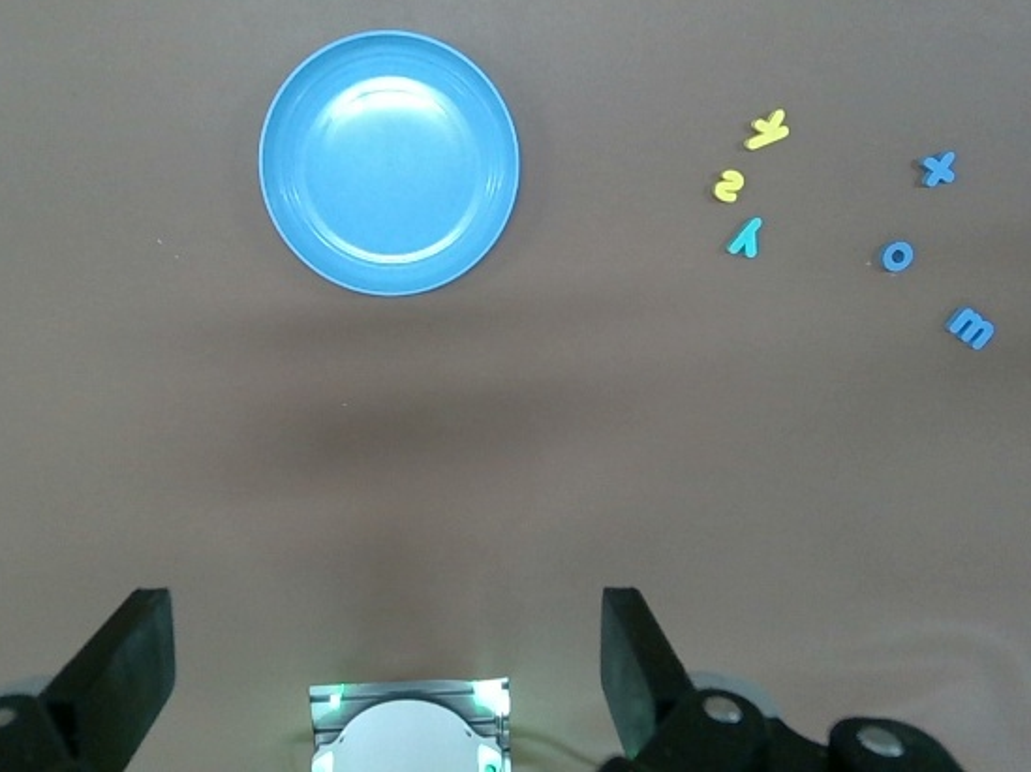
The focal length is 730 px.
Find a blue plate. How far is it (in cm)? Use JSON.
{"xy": [389, 141], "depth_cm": 56.6}
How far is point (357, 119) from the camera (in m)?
0.561
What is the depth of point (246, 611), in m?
0.680
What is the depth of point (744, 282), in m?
0.610
